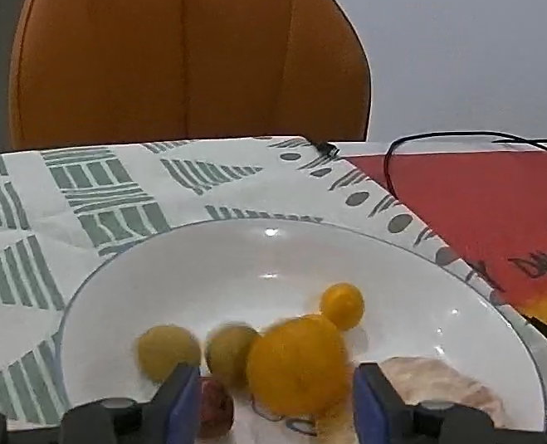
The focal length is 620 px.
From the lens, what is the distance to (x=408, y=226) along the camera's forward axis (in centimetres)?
39.8

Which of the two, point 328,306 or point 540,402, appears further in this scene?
point 328,306

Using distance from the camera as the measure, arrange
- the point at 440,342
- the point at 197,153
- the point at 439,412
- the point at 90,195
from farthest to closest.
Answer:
the point at 197,153
the point at 90,195
the point at 440,342
the point at 439,412

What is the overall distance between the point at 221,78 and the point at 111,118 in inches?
6.74

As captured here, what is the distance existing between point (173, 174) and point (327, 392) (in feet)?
0.832

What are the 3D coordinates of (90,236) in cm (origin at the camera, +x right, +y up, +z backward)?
(-10.9, -0.9, -35.7)

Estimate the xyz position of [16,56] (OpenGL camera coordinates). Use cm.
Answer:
(-26.3, 17.0, -57.9)

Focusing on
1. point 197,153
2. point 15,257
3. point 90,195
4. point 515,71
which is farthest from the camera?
point 515,71

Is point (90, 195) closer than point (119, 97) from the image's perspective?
Yes

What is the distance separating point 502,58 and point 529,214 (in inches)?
22.02

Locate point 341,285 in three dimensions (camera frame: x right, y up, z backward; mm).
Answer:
(34, -32, -307)

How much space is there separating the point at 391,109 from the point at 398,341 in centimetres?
100.4

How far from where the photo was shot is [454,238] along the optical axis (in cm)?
44.8

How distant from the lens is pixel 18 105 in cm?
58.1

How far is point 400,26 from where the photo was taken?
3.885ft

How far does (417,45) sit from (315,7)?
427 mm

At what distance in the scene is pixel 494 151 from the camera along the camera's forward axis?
2.071ft

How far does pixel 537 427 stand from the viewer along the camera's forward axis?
0.223m

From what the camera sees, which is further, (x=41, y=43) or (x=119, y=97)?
(x=119, y=97)

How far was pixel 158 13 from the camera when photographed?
71.2 centimetres

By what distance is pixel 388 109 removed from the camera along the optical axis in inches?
49.48

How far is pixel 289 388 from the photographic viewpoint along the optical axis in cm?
23.8

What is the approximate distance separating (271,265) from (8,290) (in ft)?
0.462
